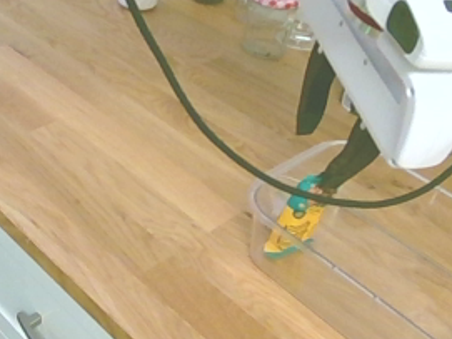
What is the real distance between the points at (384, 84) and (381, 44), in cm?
2.9
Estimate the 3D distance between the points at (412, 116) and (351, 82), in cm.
8.3
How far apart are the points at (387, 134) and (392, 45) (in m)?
0.062
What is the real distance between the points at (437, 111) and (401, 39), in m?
0.050
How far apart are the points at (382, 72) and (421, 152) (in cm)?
6.2
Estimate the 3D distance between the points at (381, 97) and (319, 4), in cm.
11.3
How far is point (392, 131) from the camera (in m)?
0.443
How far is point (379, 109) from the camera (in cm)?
45.6
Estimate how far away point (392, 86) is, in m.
0.440
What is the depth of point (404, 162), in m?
0.437
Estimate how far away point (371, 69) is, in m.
0.463
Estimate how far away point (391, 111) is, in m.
0.443
